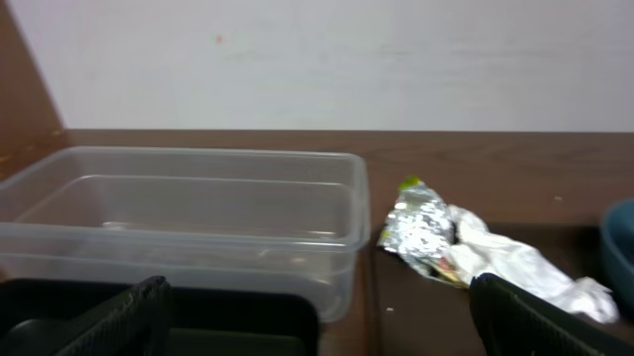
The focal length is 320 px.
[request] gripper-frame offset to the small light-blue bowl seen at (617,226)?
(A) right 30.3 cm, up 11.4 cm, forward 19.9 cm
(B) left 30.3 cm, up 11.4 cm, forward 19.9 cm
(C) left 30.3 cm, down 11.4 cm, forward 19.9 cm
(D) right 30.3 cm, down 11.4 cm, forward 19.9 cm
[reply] (D)
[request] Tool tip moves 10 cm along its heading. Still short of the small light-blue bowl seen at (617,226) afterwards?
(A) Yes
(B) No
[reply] (A)
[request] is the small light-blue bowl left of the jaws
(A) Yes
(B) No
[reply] (B)
